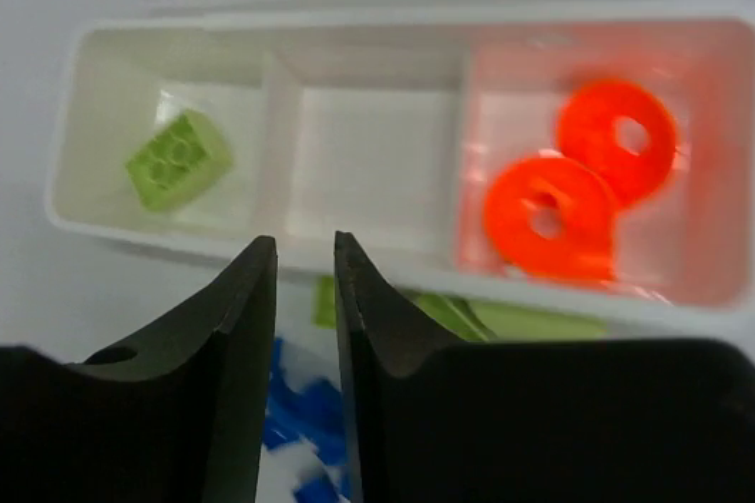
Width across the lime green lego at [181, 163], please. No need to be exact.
~37 millimeters

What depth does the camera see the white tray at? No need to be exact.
~268 millimeters

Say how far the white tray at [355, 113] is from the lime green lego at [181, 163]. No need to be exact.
~90 millimeters

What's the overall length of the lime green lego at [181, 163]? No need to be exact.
~53 millimeters

